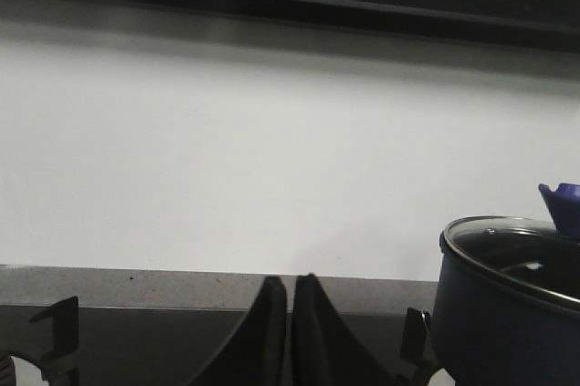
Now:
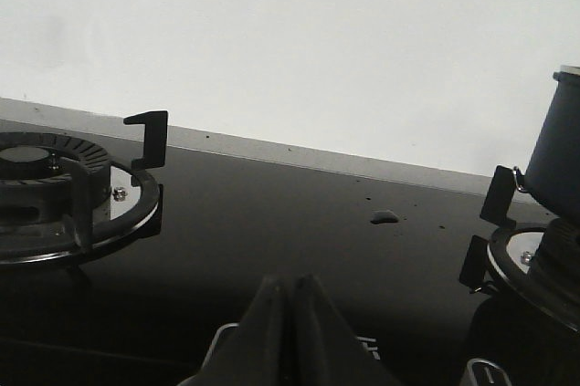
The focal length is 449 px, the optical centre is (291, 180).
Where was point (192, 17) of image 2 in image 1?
[105, 164]
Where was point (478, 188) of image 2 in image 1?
[401, 301]
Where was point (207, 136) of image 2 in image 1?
[131, 277]
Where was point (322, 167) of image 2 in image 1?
[250, 300]
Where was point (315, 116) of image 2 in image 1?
[240, 242]
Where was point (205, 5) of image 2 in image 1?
[118, 152]
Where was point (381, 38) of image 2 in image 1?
[295, 166]
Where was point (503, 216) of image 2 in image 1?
[420, 357]
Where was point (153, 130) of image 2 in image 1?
[63, 320]
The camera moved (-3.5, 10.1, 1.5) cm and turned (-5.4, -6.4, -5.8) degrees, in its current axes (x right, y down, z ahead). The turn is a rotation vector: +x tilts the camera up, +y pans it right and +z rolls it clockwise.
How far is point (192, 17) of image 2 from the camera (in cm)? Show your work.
Same point in image 1: (105, 164)
Lens distortion: small
Without the rotation = (105, 164) rotated by (5.4, 6.4, 5.8) degrees = (164, 107)
Parallax in y = 107 - 17 = 90 px
Pixels from centre = 107 - 180 = -73 px
Depth = (focal length * move down - pixels from centre * move ahead) / parallax = (449 * 10.1 - (-73) * 1.5) / 90 = (4534.9 - (-109.5)) / 90 = 4644.4 / 90 = 51.6 cm
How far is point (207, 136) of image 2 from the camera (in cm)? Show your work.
Same point in image 1: (131, 277)
Lens distortion: small
Without the rotation = (131, 277) rotated by (5.4, 6.4, 5.8) degrees = (181, 218)
Parallax in y = 218 - 136 = 82 px
Pixels from centre = 218 - 180 = 38 px
Depth = (focal length * move down - pixels from centre * move ahead) / parallax = (449 * 10.1 - 38 * 1.5) / 82 = (4534.9 - 57) / 82 = 4477.9 / 82 = 54.6 cm
